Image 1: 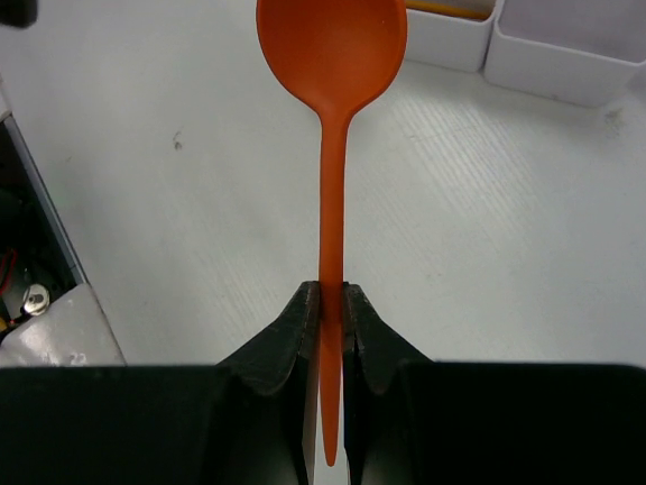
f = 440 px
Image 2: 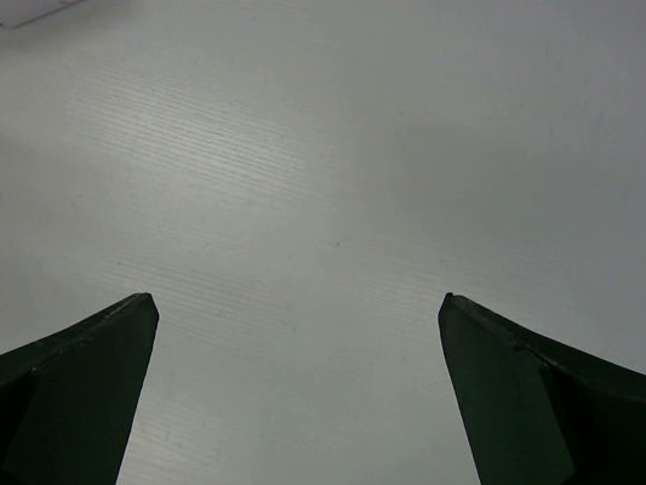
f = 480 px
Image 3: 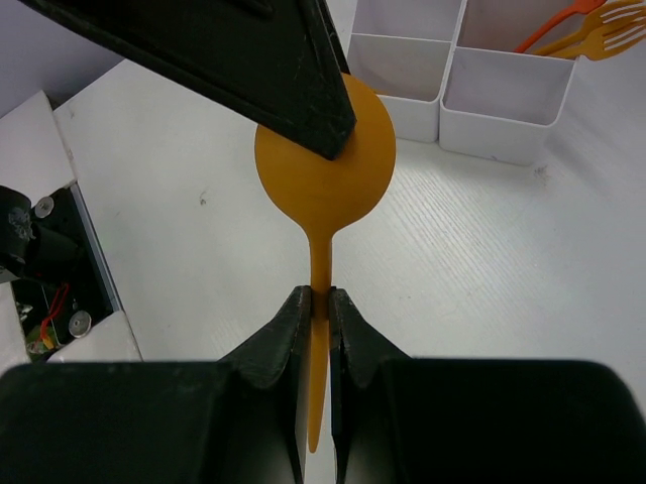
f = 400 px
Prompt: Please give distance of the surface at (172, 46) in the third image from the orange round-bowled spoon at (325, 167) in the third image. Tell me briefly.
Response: Looks like 4.8 centimetres.

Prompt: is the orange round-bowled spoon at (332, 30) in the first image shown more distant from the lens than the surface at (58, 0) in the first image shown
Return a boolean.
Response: false

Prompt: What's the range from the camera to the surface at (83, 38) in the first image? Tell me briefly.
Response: Depth: 43.8 centimetres.

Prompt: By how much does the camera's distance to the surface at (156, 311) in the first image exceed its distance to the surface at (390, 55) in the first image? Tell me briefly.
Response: Looks like 27.4 centimetres.

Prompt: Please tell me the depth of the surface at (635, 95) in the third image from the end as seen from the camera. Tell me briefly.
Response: Depth: 31.4 centimetres.

